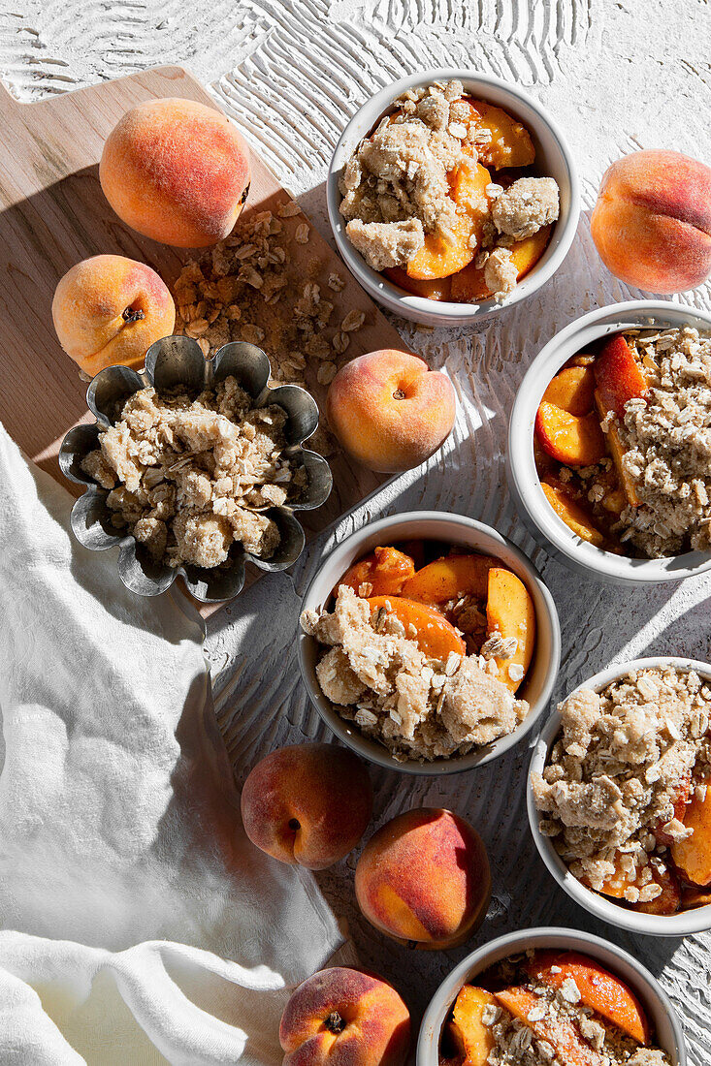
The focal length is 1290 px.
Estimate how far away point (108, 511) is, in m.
0.510
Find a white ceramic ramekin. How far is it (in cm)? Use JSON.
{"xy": [452, 536], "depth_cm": 51.4}
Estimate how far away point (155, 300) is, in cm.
50.9
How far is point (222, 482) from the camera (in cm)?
48.9
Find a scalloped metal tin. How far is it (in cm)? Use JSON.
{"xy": [195, 377], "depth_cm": 51.5}
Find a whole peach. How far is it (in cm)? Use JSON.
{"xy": [177, 172], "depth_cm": 50.0}
